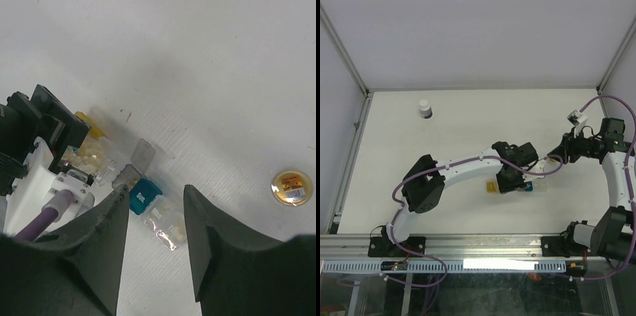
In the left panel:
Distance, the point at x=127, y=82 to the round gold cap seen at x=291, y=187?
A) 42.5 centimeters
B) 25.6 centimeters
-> B
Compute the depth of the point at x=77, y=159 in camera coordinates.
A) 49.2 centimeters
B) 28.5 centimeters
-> B
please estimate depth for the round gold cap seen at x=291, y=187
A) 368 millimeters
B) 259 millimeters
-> B
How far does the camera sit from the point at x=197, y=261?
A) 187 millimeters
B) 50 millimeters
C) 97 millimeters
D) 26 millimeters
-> C
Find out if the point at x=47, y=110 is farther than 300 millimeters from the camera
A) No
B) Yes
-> A
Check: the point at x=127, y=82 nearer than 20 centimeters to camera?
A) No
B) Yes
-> A
